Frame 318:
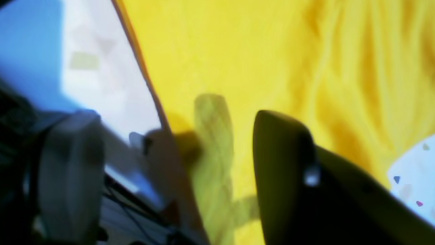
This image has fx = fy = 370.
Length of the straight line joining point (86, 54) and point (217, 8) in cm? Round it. 5 cm.
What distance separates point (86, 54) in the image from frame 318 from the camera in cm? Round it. 11 cm.
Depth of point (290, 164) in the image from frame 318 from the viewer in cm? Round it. 9 cm.
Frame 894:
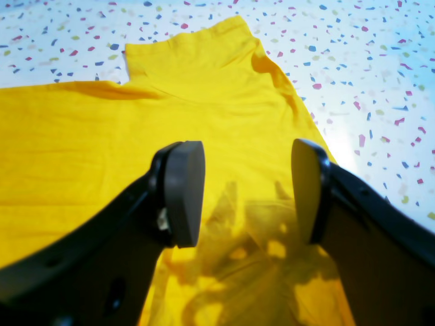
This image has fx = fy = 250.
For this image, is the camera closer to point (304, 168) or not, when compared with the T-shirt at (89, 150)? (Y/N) Y.
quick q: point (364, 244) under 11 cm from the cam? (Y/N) Y.
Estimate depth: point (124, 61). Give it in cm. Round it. 38 cm.
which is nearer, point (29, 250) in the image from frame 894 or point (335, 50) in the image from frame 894 Point (29, 250) in the image from frame 894.
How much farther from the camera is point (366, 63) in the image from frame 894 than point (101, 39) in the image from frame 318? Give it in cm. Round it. 26 cm.
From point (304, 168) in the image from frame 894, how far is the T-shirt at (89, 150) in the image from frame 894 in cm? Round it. 29 cm.
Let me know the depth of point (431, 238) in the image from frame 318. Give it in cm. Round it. 6 cm.
